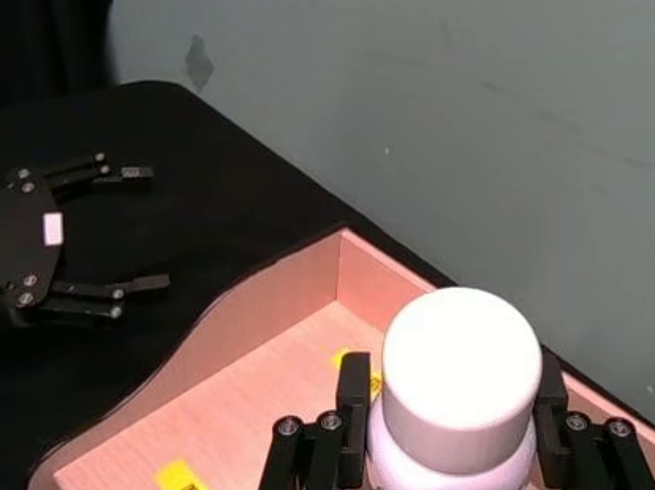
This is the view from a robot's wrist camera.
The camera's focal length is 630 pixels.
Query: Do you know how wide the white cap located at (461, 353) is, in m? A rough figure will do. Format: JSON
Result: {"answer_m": 0.03}
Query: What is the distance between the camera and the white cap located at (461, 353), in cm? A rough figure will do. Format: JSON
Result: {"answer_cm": 13}
